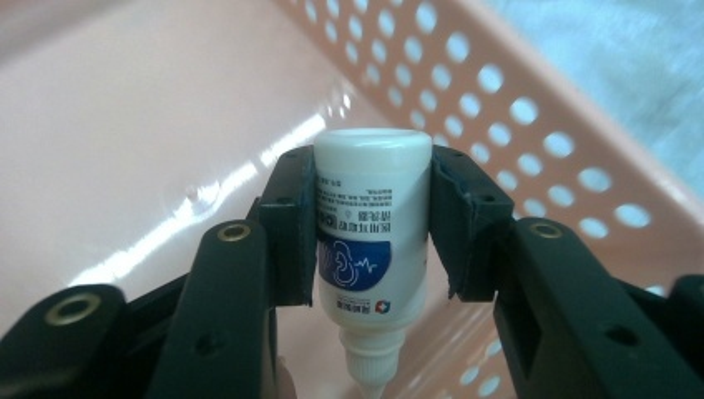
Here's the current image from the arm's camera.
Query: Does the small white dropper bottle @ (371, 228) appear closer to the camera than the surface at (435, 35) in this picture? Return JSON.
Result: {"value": true}
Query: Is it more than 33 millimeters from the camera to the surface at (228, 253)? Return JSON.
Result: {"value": true}
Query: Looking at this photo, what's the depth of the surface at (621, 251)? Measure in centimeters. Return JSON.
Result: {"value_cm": 11.9}
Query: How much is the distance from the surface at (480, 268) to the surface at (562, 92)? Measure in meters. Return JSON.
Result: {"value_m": 0.060}
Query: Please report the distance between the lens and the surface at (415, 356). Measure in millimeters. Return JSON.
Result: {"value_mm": 155}
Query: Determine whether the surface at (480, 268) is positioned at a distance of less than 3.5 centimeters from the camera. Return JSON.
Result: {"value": false}
